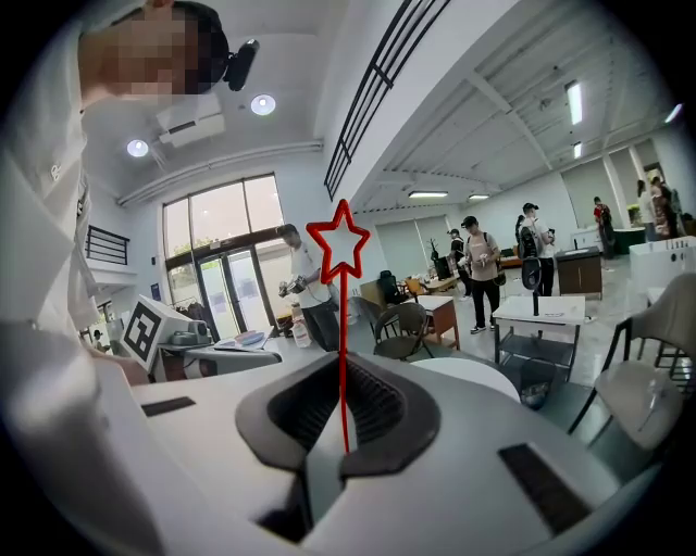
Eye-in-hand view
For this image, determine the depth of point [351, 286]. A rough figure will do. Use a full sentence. From the lens, point [351, 286] is about 4.3 m away.
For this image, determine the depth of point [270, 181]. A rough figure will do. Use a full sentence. From the lens, point [270, 181] is about 4.2 m away.
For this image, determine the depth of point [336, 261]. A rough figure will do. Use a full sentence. From the lens, point [336, 261] is about 4.2 m away.
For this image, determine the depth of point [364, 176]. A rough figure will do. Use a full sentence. From the lens, point [364, 176] is about 2.2 m away.
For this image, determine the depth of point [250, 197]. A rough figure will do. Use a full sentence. From the lens, point [250, 197] is about 4.0 m away.
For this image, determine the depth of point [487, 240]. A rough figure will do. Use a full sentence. From the lens, point [487, 240] is about 1.9 m away.
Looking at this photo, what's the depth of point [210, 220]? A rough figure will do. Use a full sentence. The z-distance from the camera to point [210, 220] is 3.7 m.
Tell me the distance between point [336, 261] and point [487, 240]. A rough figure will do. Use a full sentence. The distance separating point [336, 261] and point [487, 240] is roughly 3.3 m.
